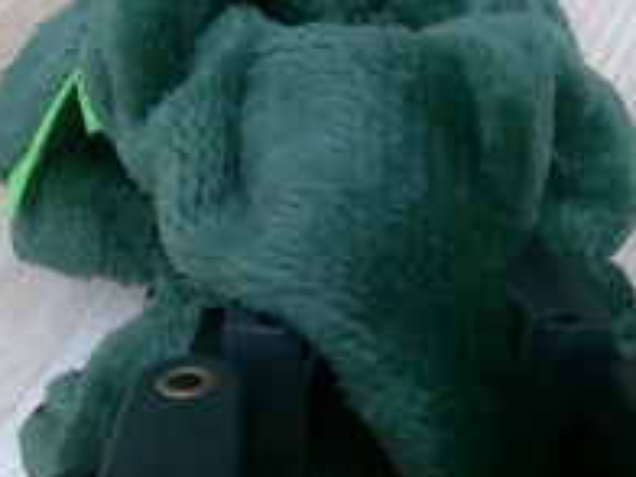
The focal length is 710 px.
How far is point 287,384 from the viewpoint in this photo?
8.0cm

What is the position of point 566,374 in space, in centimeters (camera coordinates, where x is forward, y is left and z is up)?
(7.8, -2.7, -1.5)

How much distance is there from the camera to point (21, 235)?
165mm

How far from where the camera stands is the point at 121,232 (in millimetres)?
157

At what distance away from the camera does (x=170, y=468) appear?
0.200 feet

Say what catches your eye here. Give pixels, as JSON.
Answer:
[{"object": "cloth", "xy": [355, 134]}]

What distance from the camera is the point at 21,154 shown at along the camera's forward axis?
159 millimetres

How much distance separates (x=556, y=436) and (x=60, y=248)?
121mm

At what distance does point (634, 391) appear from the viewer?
0.232ft

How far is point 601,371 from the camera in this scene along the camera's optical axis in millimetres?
77

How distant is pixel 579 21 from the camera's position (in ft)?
0.654

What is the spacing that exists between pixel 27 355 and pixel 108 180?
5.6cm

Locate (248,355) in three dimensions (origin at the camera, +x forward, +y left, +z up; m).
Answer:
(0.080, 0.008, -0.013)
